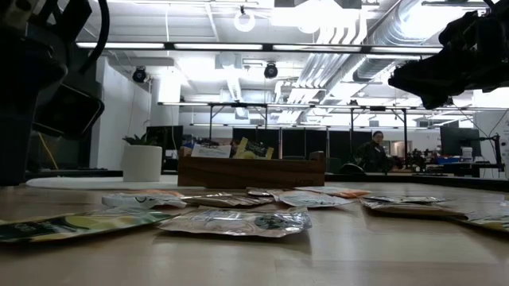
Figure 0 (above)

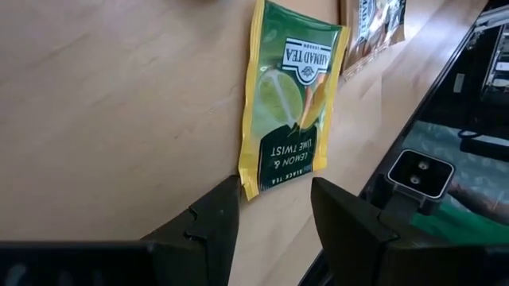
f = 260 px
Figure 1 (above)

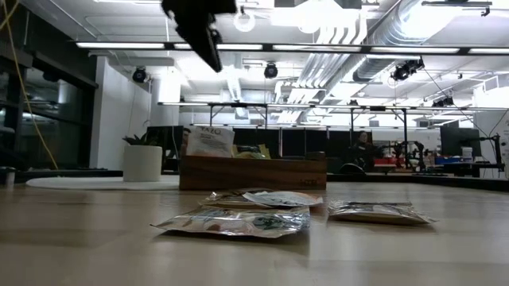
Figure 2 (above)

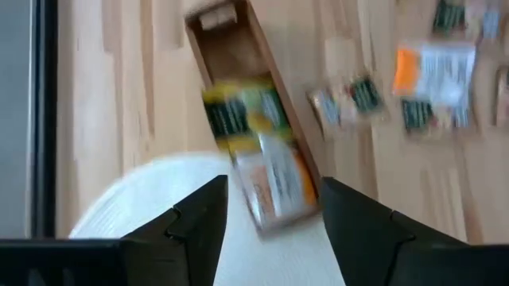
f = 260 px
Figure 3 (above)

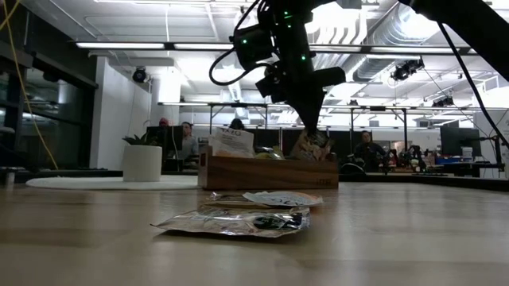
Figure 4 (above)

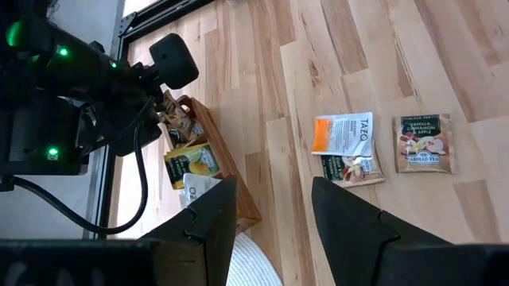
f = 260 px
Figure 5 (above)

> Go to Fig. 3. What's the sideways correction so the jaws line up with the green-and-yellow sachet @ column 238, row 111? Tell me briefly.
Looks like 2.8 centimetres left.
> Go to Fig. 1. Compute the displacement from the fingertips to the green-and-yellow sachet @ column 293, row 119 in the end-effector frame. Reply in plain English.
To get to the green-and-yellow sachet @ column 293, row 119: 0.6 centimetres right, 2.7 centimetres up and 1.4 centimetres forward.
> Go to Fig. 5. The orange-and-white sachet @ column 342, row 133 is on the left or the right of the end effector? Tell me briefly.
Right for the orange-and-white sachet @ column 342, row 133.
